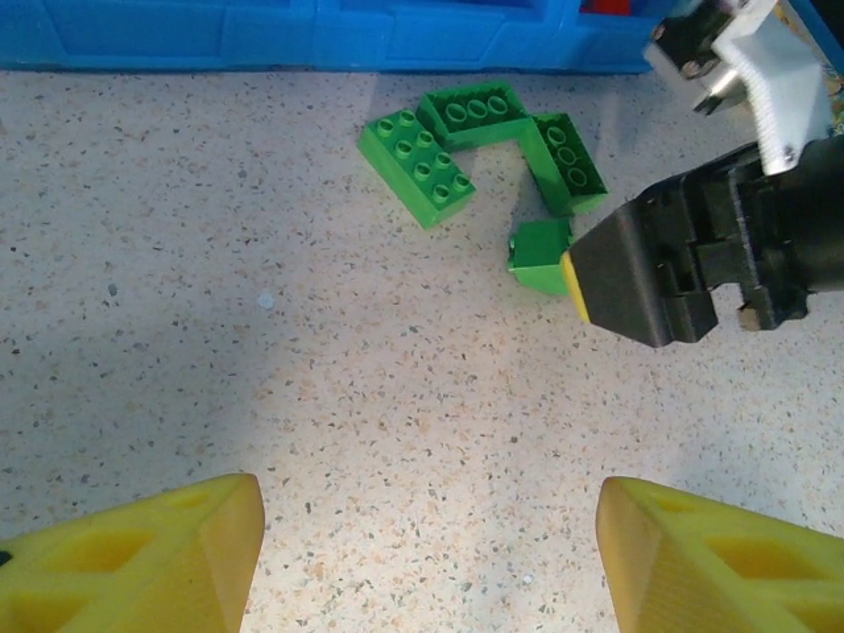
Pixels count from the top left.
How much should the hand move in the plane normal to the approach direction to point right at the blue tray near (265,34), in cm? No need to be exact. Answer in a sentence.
The alignment correction needed for the blue tray near (265,34) in the gripper's frame is 8 cm left and 8 cm up.
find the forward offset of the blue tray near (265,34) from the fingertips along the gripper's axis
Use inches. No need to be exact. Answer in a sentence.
Only counting the approach direction, the blue tray near (265,34) is forward of the fingertip plane by 8 in.
